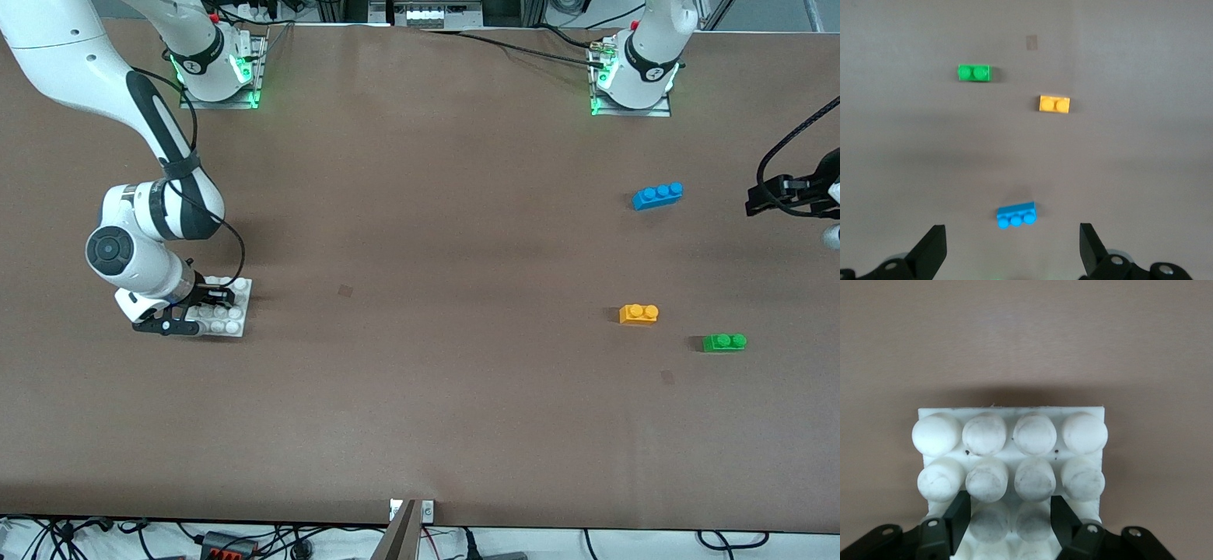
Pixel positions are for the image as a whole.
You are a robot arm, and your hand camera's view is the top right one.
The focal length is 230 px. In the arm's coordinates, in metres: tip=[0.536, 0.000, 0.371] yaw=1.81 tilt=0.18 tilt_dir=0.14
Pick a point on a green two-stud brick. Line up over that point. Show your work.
Green two-stud brick: at (974, 72)
Going straight down, the gripper lands at: (1026, 125)
Offset right in the image ≈ -0.099 m
Offset up in the image ≈ 0.120 m
Image right, in the arm's axes = (cos(yaw), sin(yaw)) = (cos(1.81), sin(1.81)) = (-0.237, 0.972)
Image up, in the arm's axes = (-sin(yaw), cos(yaw)) = (-0.972, -0.237)
Move = offset right · image right + offset up · image up = -0.099 · (-0.237, 0.972) + 0.120 · (-0.972, -0.237) = (-0.093, -0.125) m
New position = tip + move = (0.536, 0.000) + (-0.093, -0.125) = (0.443, -0.125) m
Distance to move = √((-0.093)² + (-0.125)²) = 0.156 m
Lined up already (within 0.02 m)? 0.156 ≥ 0.02, so no
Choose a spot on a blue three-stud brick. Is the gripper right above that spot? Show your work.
Blue three-stud brick: at (1015, 216)
Going straight down, the gripper lands at: (1026, 125)
Offset right in the image ≈ -0.030 m
Offset up in the image ≈ -0.211 m
Image right, in the arm's axes = (cos(yaw), sin(yaw)) = (cos(1.81), sin(1.81)) = (-0.237, 0.972)
Image up, in the arm's axes = (-sin(yaw), cos(yaw)) = (-0.972, -0.237)
Move = offset right · image right + offset up · image up = -0.030 · (-0.237, 0.972) + (-0.211) · (-0.972, -0.237) = (0.212, 0.021) m
New position = tip + move = (0.536, 0.000) + (0.212, 0.021) = (0.748, 0.021) m
Distance to move = √(0.212² + 0.021²) = 0.213 m
Lined up (within 0.02 m)? 0.213 ≥ 0.02, so no
